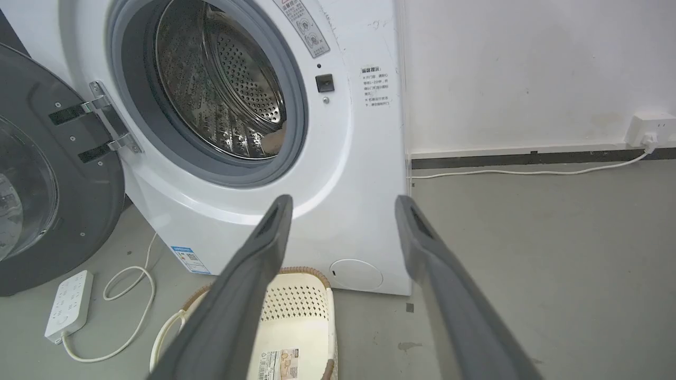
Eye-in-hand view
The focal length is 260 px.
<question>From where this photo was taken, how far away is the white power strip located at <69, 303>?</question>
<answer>27.9 inches</answer>
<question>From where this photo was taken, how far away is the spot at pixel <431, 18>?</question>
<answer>27.1 inches</answer>
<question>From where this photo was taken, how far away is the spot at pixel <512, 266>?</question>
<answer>23.2 inches</answer>
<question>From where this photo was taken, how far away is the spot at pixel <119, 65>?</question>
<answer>15.7 inches</answer>
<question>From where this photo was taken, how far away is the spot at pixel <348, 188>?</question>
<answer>16.2 inches</answer>
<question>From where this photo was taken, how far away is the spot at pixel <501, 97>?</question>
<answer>29.8 inches</answer>
